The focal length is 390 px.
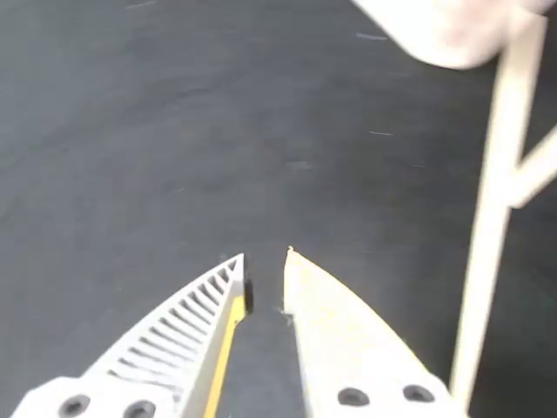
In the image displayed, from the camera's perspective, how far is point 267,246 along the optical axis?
19.7 centimetres

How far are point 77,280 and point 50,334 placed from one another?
0.034m

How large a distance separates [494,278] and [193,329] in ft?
0.481

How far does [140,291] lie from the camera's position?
20.7 cm

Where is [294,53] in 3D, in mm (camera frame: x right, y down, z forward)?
(13, -75, 198)

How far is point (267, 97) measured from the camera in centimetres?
19.9

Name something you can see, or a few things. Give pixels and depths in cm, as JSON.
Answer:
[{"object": "long chopstick", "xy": [492, 219], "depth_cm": 18.0}]

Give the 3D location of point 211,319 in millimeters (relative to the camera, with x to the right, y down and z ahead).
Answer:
(-14, 28, 97)

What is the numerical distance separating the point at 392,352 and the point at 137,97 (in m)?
0.183

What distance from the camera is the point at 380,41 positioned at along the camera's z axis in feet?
0.626

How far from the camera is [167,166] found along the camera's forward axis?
8.16 inches

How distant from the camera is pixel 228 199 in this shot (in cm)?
20.1

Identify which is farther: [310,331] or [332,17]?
[332,17]

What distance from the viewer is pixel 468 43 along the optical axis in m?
0.176

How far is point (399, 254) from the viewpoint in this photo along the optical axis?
0.610ft

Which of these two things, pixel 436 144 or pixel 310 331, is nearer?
pixel 310 331

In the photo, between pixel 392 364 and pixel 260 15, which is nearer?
pixel 392 364

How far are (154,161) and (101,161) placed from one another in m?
0.031
